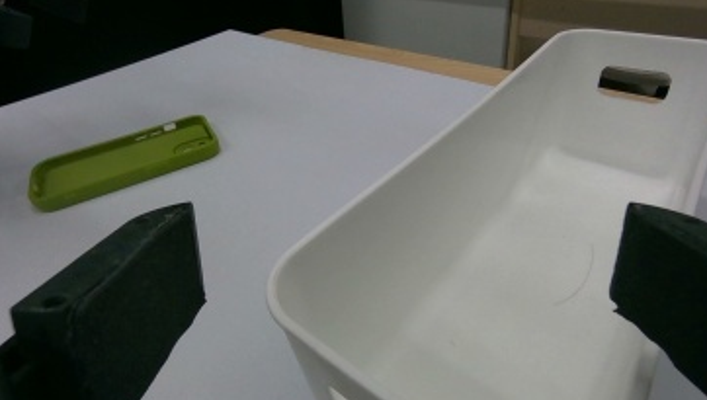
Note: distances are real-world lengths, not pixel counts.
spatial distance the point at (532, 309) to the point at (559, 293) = 19 millimetres.
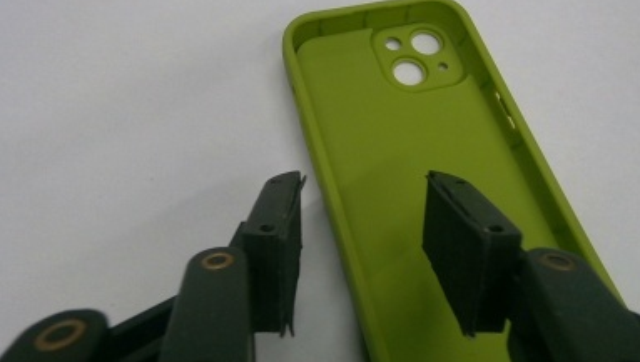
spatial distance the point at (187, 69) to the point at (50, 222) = 72 millimetres.
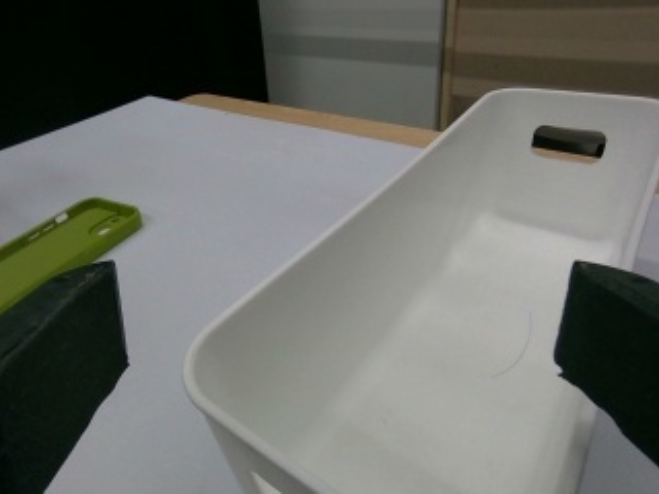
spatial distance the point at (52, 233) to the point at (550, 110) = 390 millimetres.
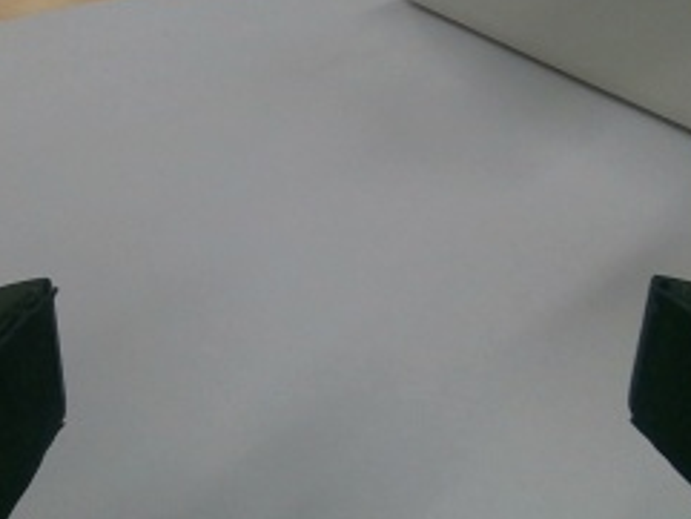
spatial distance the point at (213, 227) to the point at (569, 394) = 146 millimetres.
